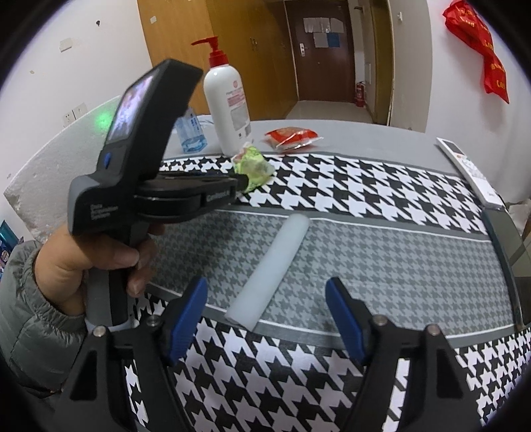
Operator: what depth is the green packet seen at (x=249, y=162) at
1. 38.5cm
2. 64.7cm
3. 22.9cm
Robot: 3
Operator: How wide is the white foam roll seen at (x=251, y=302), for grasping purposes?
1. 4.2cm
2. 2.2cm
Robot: 2
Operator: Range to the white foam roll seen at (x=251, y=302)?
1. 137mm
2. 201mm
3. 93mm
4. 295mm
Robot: 1
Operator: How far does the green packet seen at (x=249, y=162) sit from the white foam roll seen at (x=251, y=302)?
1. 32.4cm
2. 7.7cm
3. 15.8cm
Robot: 3
